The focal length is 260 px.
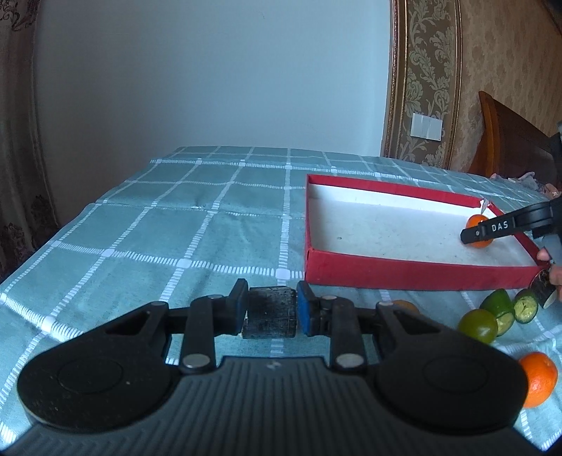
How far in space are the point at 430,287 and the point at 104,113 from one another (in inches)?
36.80

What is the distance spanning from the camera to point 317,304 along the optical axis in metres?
0.108

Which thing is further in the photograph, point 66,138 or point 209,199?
point 66,138

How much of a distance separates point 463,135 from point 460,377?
4.361 feet

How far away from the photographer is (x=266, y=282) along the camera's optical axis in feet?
0.704

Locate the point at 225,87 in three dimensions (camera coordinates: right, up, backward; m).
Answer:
(-0.148, 0.419, -0.734)

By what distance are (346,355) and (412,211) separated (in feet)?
1.103

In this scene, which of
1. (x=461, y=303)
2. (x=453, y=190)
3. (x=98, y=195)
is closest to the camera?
(x=461, y=303)

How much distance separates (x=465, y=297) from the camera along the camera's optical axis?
193mm

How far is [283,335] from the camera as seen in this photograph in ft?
0.458

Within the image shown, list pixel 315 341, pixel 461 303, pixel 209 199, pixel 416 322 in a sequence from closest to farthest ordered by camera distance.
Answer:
pixel 416 322
pixel 315 341
pixel 461 303
pixel 209 199

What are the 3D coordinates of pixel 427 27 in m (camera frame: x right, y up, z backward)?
(0.579, 0.731, -0.649)

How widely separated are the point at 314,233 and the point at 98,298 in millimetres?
221

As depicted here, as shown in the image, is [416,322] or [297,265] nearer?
[416,322]

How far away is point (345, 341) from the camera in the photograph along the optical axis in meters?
0.070

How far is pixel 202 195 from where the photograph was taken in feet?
1.198

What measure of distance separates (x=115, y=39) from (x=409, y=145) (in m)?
1.094

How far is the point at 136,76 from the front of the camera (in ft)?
2.134

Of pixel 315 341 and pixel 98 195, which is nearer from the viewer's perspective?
pixel 315 341

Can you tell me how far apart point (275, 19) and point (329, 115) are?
14.97 inches

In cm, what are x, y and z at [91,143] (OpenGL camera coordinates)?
(-61.6, 26.6, -70.2)

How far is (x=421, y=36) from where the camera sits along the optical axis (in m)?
0.665

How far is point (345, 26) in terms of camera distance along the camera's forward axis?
68.3 centimetres
